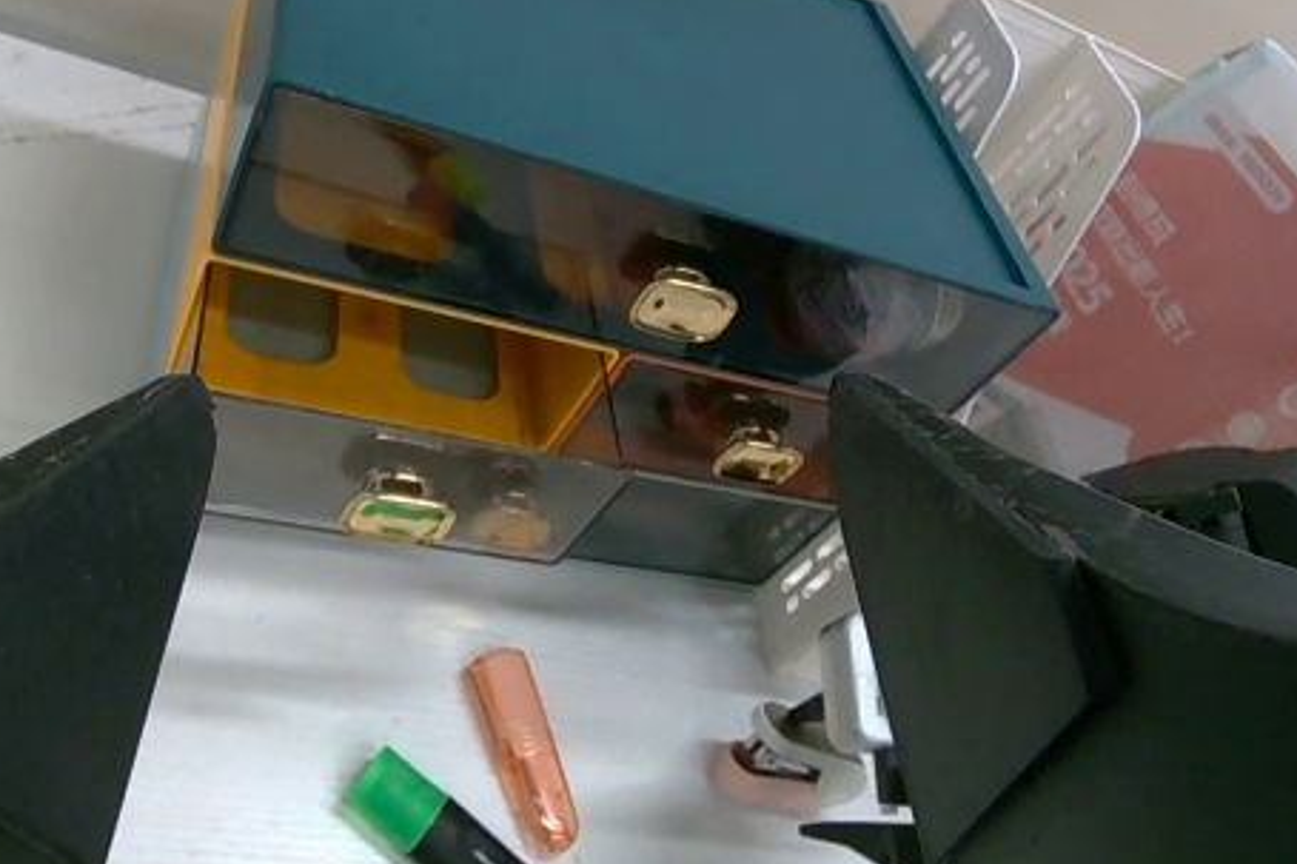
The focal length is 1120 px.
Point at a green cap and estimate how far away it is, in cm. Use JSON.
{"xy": [391, 794], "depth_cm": 42.3}
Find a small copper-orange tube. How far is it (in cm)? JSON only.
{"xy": [505, 694], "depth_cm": 47.7}
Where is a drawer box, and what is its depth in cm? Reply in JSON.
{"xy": [531, 104], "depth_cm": 38.7}
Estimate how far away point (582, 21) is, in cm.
44.6
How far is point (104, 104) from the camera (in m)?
0.631
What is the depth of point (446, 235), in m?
0.387
